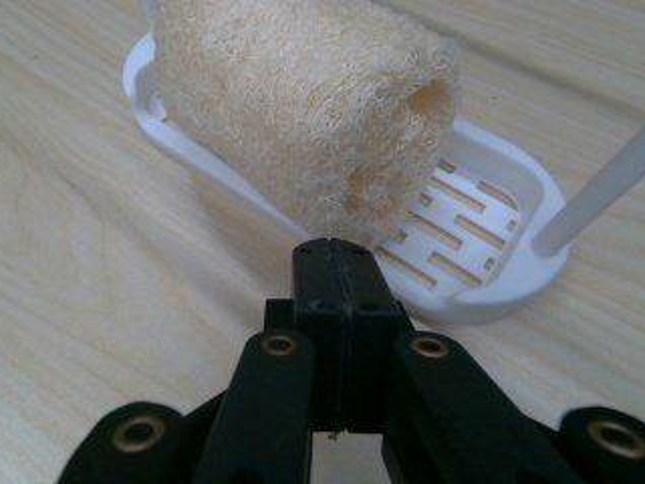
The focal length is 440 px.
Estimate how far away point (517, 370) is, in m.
0.12
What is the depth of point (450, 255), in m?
0.14
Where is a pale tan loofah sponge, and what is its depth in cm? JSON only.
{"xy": [309, 83], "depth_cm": 9.9}
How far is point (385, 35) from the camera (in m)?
0.10
